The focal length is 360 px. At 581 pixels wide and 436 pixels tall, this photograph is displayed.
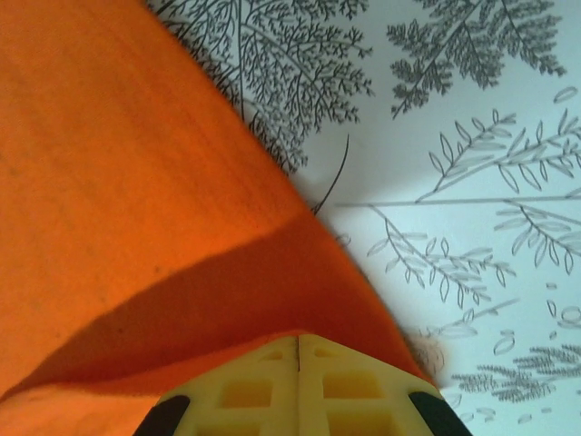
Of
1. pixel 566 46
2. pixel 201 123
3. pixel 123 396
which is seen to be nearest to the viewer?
pixel 566 46

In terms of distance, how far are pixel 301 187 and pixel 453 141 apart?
45 mm

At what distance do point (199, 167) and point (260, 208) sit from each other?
0.075 feet

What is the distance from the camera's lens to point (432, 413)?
57 millimetres

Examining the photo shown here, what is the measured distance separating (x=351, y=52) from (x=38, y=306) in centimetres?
16.4

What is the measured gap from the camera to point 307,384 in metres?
0.066

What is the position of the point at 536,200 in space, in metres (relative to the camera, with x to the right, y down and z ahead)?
(0.069, -0.005, 0.100)

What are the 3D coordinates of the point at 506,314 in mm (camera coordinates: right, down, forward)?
(72, 33, 119)

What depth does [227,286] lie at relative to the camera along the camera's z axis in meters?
0.128

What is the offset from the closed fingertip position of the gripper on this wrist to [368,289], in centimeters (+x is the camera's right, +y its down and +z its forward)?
(2.5, -1.1, 2.9)

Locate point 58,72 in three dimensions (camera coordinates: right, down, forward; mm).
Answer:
(-73, -45, 108)

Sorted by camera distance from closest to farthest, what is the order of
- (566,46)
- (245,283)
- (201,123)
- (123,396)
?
(566,46)
(201,123)
(245,283)
(123,396)

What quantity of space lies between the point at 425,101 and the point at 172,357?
13.6cm

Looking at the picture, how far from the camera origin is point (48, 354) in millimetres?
166

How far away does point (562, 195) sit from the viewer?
0.098 metres

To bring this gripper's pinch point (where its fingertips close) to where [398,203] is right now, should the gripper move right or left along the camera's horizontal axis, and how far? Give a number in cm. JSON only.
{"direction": "right", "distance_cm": 3.1}

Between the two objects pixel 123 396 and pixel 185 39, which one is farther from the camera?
pixel 123 396

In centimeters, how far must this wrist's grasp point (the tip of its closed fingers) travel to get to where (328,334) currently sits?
3.8

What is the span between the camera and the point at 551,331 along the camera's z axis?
0.118 meters

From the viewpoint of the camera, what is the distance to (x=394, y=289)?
0.402 feet

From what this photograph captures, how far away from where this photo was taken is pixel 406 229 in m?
0.111

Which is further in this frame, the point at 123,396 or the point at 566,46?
the point at 123,396

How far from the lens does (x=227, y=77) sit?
0.101 meters

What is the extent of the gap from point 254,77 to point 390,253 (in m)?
0.069

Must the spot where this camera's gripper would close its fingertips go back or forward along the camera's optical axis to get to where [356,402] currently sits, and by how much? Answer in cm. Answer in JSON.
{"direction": "back", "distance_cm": 3.3}

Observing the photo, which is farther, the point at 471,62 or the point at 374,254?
the point at 374,254

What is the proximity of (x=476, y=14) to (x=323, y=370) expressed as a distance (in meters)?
0.088
